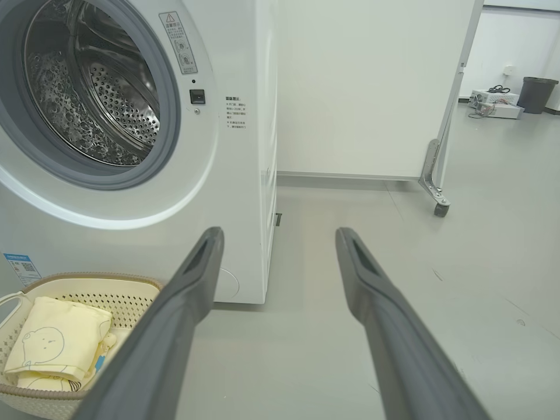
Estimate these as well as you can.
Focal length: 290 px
depth of the white panel @ x=361, y=87	98.3 centimeters.
sensor-to-bin @ x=536, y=94 distance	244.1 centimeters.
point x=498, y=198 depth	117.7 centimeters.
nearest pick (point x=238, y=171, point x=475, y=70)	Point x=238, y=171.
